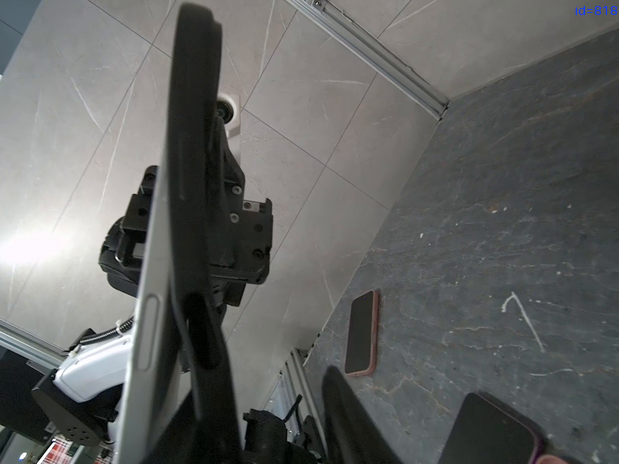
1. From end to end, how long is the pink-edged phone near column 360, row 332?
About 14.9 cm, I think.
